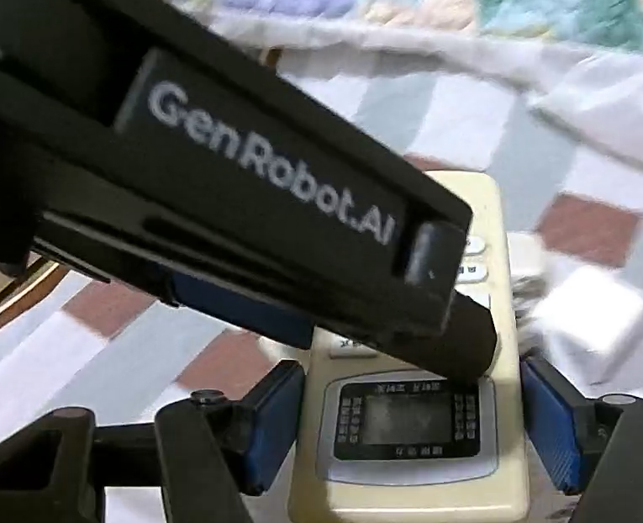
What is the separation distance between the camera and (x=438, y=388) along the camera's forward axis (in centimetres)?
13.2

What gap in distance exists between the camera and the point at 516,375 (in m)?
0.130

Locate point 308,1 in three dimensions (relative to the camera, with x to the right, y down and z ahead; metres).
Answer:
(-0.016, -0.221, 0.506)

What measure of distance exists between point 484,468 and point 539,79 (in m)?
0.411

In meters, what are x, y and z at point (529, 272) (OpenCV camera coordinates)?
(0.122, 0.007, 0.357)

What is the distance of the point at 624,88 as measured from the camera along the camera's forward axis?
409 millimetres

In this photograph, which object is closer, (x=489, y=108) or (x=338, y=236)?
(x=338, y=236)

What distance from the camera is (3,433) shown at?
355 mm

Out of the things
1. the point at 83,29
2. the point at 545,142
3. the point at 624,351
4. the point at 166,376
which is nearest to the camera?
the point at 83,29

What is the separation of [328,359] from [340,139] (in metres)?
0.089

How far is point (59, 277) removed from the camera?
1.545 ft

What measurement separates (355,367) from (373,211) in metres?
0.080

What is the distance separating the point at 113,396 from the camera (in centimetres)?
36.6

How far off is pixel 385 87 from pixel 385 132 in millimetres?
44

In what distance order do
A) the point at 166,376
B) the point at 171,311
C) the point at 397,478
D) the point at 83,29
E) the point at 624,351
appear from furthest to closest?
1. the point at 171,311
2. the point at 166,376
3. the point at 624,351
4. the point at 397,478
5. the point at 83,29

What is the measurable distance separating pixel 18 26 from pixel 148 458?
0.070 metres

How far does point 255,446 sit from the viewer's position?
4.09 inches

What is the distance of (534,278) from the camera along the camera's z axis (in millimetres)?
357

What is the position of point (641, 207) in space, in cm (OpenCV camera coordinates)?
(23.3, -3.8, 41.6)

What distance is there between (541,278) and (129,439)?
12.22 inches

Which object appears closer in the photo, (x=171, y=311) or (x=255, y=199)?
(x=255, y=199)

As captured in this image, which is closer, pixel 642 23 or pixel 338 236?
pixel 338 236

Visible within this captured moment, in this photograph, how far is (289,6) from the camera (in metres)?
0.511
